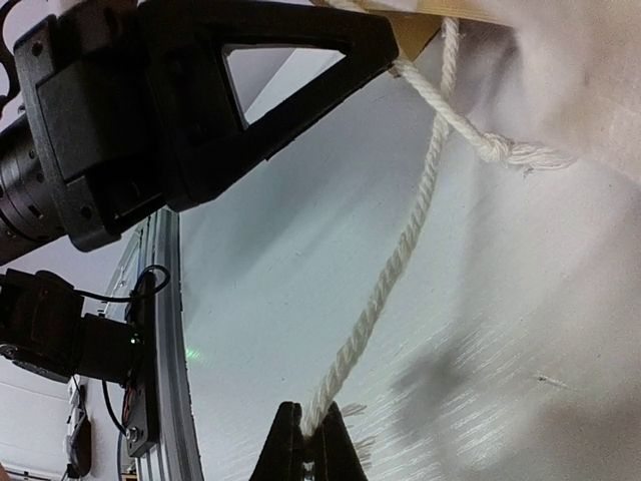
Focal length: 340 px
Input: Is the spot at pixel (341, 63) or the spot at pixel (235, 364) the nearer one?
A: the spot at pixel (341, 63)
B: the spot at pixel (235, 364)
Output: A
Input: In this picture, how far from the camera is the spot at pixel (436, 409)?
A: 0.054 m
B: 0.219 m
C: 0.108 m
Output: C
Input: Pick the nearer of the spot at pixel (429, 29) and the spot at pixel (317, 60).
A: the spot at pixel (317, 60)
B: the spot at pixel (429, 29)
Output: B
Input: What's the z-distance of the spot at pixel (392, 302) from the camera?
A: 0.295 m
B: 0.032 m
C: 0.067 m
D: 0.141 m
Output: D
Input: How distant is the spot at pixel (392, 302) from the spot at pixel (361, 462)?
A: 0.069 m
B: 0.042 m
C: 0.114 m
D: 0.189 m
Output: A
